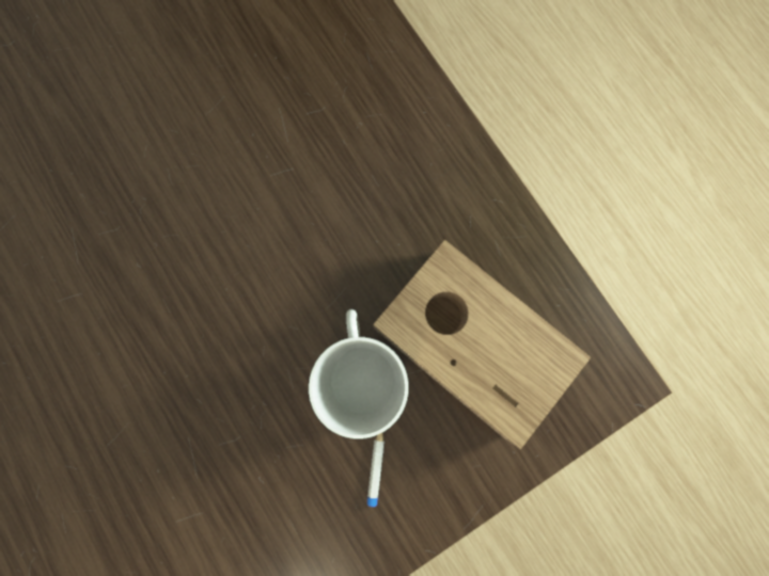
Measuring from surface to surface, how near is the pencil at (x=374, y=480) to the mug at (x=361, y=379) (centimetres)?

1.2 centimetres

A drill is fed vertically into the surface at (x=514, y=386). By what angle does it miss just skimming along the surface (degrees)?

90°

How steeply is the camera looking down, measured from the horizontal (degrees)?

82°

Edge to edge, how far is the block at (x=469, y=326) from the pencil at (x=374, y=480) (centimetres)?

7.9 centimetres

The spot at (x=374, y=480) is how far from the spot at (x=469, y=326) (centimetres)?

20.9 centimetres

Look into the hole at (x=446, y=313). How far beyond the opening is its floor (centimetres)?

4.7 centimetres

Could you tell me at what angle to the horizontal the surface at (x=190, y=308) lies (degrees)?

0°

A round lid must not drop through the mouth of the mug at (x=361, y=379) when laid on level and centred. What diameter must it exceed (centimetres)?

9.1 centimetres

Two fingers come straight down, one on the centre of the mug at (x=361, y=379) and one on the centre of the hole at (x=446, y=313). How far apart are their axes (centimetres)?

11.9 centimetres

